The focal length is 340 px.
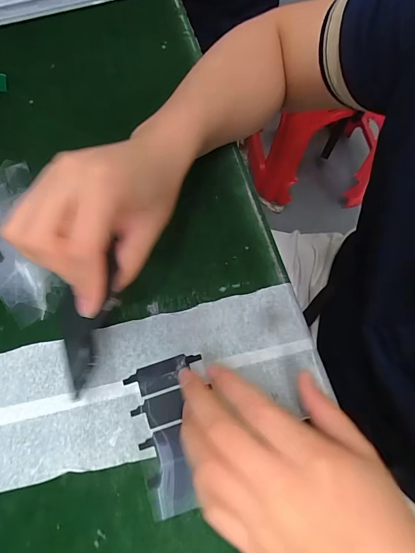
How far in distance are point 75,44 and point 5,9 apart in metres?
0.09

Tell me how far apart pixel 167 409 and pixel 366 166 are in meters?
0.98

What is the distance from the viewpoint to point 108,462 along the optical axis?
22.2 cm

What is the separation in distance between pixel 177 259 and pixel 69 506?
0.593 feet

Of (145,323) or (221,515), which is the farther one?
(145,323)

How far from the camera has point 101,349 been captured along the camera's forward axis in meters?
0.25

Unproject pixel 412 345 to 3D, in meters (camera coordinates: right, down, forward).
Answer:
(0.150, 0.051, 0.275)

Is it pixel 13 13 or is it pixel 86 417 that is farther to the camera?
pixel 13 13

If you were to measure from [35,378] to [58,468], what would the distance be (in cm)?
6.1

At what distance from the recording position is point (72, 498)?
8.42 inches

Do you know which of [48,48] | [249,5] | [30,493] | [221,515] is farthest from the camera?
[249,5]

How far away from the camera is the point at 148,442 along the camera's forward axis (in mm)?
228

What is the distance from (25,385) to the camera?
0.781 ft

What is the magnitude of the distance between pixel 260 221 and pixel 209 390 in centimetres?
14.7

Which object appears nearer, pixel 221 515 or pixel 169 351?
pixel 221 515

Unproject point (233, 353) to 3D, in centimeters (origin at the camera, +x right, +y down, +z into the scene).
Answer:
(1.7, 5.4, 25.0)

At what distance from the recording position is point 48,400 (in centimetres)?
23.4

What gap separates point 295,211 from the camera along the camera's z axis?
1219 mm

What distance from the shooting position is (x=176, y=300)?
264 millimetres

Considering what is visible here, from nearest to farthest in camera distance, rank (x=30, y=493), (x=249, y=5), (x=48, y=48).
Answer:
1. (x=30, y=493)
2. (x=48, y=48)
3. (x=249, y=5)

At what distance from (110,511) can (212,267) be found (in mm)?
176

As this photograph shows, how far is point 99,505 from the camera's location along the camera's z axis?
0.699 feet

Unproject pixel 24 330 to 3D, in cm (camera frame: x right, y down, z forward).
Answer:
(-14.0, 4.1, 25.2)
